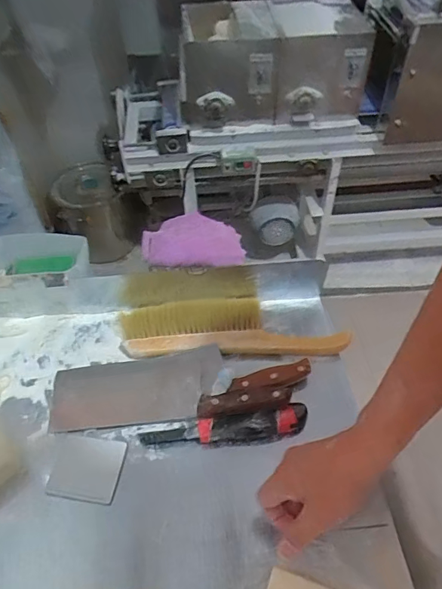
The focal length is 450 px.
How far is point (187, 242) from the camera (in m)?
0.67
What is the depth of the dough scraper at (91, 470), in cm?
56.1
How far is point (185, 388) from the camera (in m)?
0.60
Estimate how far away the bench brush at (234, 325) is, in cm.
69.4
